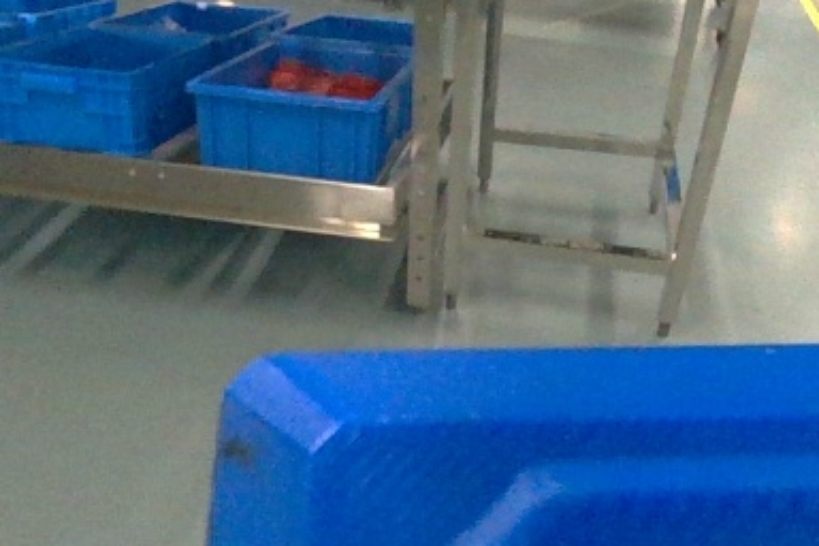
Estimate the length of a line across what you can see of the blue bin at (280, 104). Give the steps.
Real size: about 39.1 cm
Edges: (194, 95), (403, 119)
Apparent size = sqrt((403 - 194)^2 + (119 - 95)^2) = 210 px
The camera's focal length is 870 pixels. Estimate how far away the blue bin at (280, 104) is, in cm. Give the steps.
Distance = focal length * real size / apparent size = 870 * 39.1 / 210 = 162.0 cm
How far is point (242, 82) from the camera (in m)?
1.76
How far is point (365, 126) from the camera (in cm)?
155.5
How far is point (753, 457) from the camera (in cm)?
6.8
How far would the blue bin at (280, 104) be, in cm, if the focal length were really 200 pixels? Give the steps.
Distance = focal length * real size / apparent size = 200 * 39.1 / 210 = 37.2 cm
